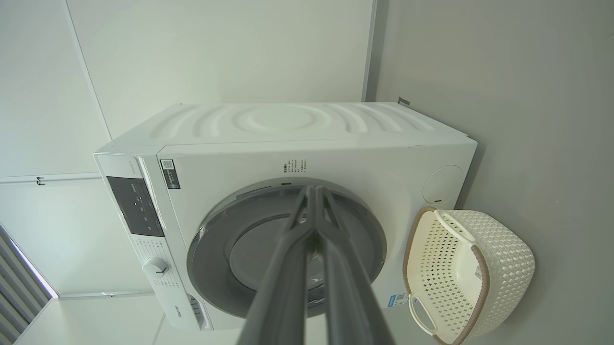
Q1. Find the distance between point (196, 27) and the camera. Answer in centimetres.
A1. Approx. 81.1 centimetres

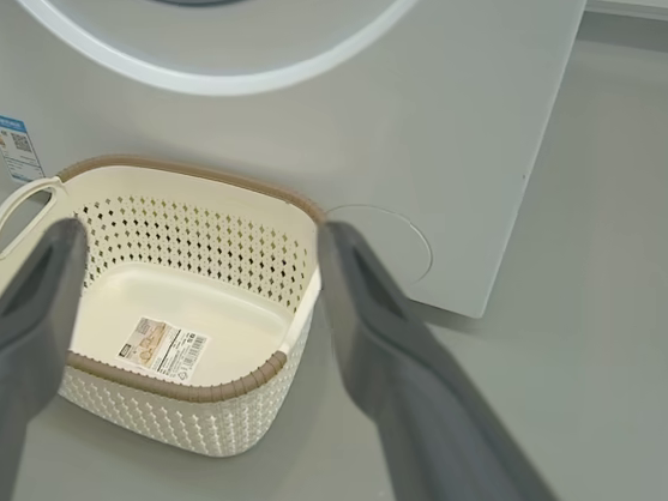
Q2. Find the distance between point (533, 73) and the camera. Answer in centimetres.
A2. Approx. 39.8 centimetres

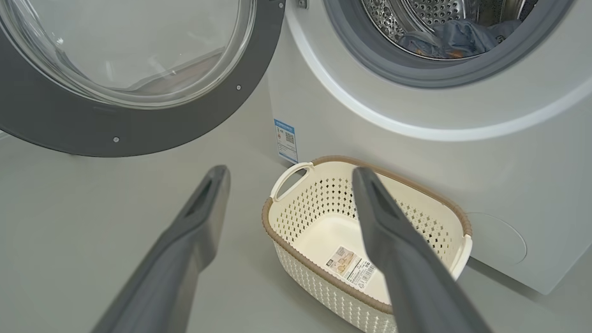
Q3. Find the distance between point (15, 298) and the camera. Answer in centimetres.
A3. Approx. 51.9 centimetres

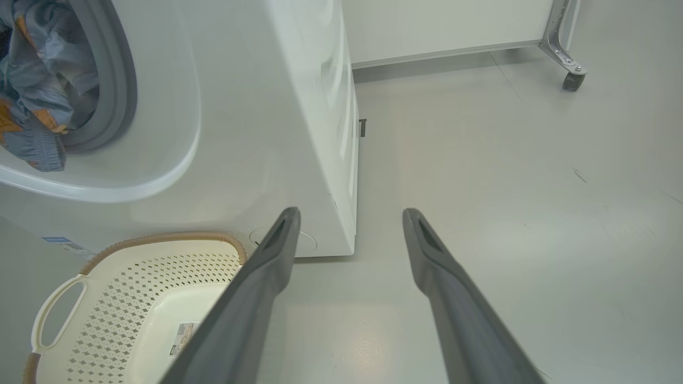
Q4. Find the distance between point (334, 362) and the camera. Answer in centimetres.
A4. Approx. 36.0 centimetres

